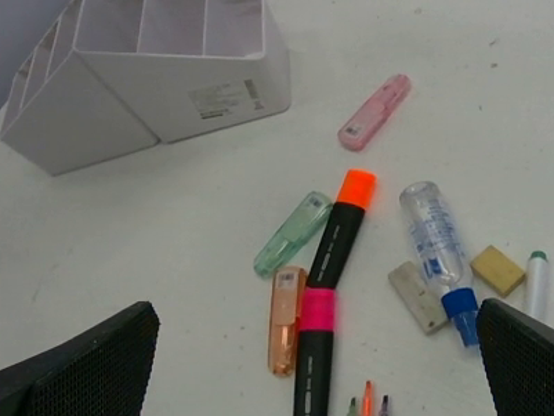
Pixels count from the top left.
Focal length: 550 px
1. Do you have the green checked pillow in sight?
Nope
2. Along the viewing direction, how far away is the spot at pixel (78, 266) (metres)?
Approx. 0.538 m
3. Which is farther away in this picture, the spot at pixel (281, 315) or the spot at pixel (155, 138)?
The spot at pixel (155, 138)
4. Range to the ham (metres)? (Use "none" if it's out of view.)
none
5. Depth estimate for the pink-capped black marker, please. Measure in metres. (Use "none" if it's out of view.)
Approx. 0.381 m
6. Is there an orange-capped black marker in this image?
Yep
